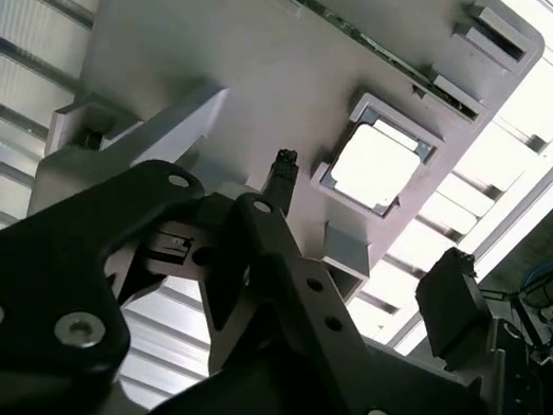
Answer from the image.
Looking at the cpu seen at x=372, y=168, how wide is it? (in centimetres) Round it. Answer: 4 centimetres wide.
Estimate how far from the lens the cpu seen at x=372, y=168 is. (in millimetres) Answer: Somewhere near 251 millimetres.
